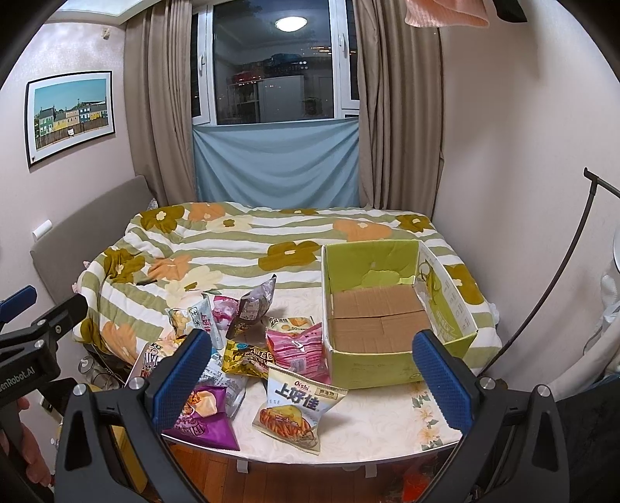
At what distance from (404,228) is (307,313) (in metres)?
0.948

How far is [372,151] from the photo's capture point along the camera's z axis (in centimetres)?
135.1

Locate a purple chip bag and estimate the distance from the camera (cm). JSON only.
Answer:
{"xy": [202, 414], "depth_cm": 27.7}

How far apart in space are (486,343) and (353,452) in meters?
0.626

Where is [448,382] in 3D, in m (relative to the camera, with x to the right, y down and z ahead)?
(0.055, 0.047, 0.074)

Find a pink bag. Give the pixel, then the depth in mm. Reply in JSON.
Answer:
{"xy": [296, 346], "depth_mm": 363}

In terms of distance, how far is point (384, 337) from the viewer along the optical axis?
0.469 metres

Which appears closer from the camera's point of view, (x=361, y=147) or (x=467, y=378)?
(x=467, y=378)

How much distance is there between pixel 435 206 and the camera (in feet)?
4.852

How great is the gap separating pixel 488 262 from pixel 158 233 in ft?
5.815

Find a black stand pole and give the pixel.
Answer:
(546, 293)

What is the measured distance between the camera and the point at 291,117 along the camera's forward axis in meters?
1.437

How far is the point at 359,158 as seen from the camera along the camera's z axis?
1.410m

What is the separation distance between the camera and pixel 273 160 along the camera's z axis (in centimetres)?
158.8

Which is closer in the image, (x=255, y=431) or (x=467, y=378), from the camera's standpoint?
(x=467, y=378)

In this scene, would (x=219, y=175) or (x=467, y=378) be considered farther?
(x=219, y=175)

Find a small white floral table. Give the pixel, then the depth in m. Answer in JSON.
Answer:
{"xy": [387, 421], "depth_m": 0.317}

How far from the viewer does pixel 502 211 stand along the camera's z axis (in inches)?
31.01

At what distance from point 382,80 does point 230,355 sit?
5.073ft

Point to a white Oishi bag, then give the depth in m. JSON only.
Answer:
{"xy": [296, 406], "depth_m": 0.279}

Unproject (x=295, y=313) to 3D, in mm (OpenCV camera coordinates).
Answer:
(-34, 115, 548)

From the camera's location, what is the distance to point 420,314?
1.648 feet

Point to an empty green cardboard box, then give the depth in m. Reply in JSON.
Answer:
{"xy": [382, 305], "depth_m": 0.544}
